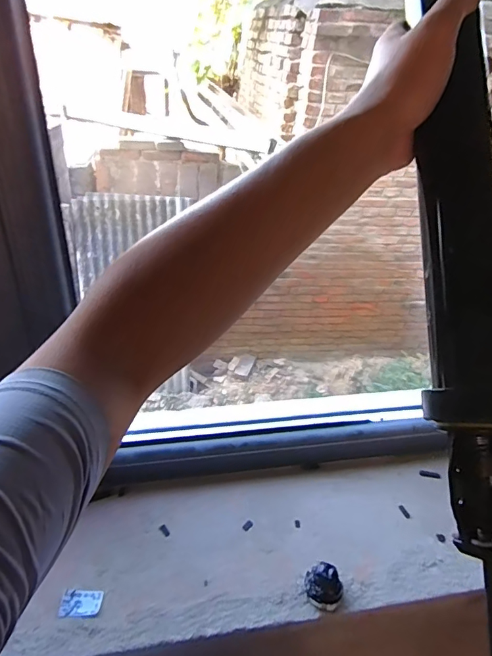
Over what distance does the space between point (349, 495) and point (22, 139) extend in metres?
0.681

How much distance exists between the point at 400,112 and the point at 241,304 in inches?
6.85

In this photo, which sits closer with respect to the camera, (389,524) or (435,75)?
(435,75)

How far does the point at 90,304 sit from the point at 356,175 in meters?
0.210

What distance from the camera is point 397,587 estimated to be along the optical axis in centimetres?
61.0

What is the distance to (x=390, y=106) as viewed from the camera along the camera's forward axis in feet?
0.974

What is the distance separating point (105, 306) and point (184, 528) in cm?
48.0

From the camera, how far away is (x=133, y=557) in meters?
0.623

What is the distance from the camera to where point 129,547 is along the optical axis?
2.073 ft

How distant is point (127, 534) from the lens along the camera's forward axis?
2.122 ft

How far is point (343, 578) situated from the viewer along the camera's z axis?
61.2 cm

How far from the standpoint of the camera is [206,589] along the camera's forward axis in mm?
588

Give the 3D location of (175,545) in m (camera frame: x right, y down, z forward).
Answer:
(-0.101, 0.314, 0.637)

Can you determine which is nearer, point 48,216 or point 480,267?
point 480,267

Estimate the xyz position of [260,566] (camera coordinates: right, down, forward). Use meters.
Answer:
(0.020, 0.336, 0.620)

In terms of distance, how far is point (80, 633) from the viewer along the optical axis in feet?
1.762

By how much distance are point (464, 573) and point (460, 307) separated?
518 millimetres

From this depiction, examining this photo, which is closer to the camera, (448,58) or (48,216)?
(448,58)

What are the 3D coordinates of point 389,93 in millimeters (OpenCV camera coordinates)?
(96, -157, 295)

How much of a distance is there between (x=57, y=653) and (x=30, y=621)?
5.5 centimetres

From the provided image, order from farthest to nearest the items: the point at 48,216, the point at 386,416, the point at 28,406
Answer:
the point at 386,416 → the point at 48,216 → the point at 28,406

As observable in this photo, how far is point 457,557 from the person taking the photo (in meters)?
0.646

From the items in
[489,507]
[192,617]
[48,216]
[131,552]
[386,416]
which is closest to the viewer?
[489,507]
